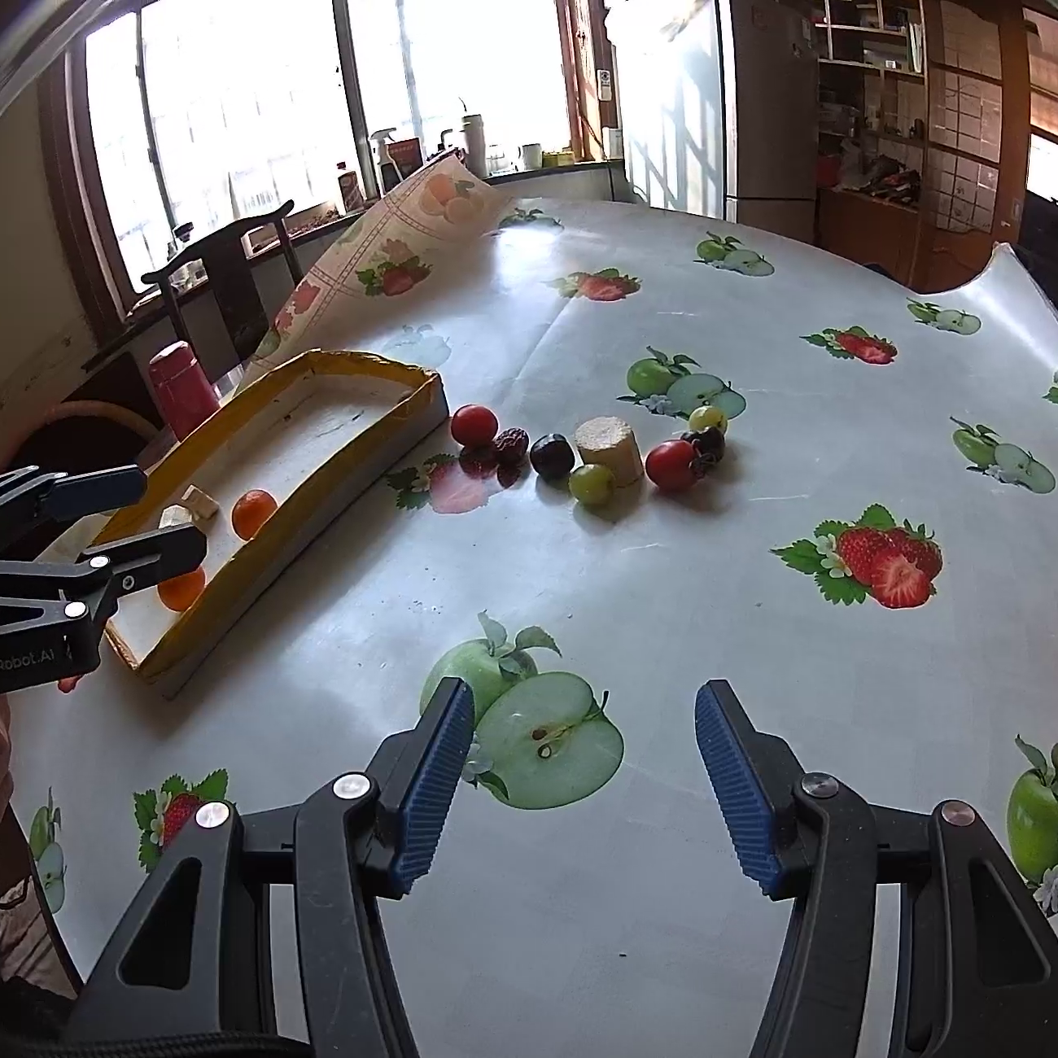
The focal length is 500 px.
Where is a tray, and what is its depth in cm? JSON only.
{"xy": [312, 435], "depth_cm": 37.6}
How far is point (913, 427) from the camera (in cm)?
29.6
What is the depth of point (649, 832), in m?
0.155
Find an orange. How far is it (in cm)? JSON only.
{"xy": [253, 509], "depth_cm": 27.4}
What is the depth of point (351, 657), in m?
0.223
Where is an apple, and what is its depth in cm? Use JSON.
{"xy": [552, 747], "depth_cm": 18.3}
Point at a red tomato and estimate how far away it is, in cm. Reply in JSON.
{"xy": [670, 465], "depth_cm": 27.0}
